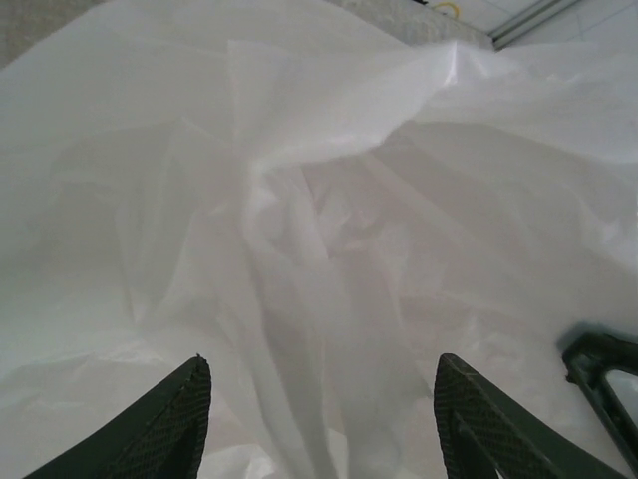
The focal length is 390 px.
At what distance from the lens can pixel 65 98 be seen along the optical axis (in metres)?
0.27

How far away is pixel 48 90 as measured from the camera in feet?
0.88

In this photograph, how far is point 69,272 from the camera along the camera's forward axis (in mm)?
251

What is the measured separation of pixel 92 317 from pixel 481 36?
754 mm

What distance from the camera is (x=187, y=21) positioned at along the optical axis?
342 millimetres

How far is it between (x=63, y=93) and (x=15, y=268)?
126mm

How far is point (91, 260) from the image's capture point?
25.7 centimetres

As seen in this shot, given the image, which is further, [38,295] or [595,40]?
[595,40]

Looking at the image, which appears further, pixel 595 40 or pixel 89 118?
pixel 595 40

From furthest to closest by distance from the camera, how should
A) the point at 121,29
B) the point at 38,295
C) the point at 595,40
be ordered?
the point at 595,40
the point at 121,29
the point at 38,295

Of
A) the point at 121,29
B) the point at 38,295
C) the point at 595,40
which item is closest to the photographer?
the point at 38,295

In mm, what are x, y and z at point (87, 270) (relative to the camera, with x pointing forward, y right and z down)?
(255, -152, 19)

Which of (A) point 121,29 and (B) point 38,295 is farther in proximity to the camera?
(A) point 121,29

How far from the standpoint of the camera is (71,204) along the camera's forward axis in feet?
0.85

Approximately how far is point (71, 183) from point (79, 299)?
0.260 ft

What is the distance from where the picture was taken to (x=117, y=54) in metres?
0.30

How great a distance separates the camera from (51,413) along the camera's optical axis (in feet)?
0.76

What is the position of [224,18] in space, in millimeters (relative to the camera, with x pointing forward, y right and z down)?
(365, -88, -210)

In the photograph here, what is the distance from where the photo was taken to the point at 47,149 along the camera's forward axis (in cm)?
25.9

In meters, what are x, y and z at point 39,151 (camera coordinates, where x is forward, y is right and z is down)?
(0.256, -0.185, -0.060)

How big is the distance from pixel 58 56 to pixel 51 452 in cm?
26.1
